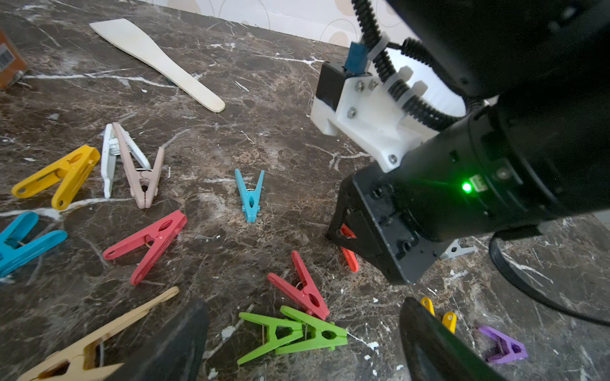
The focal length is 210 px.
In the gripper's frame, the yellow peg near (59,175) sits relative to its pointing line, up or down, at 2 cm up.
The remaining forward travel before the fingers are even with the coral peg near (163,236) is 7 cm.
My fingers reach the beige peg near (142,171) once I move 14 cm to the left, 2 cm up and 11 cm forward.
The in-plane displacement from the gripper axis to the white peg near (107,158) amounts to 17 cm to the left and 3 cm up.
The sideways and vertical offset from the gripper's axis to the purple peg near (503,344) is 20 cm to the right and 13 cm down.
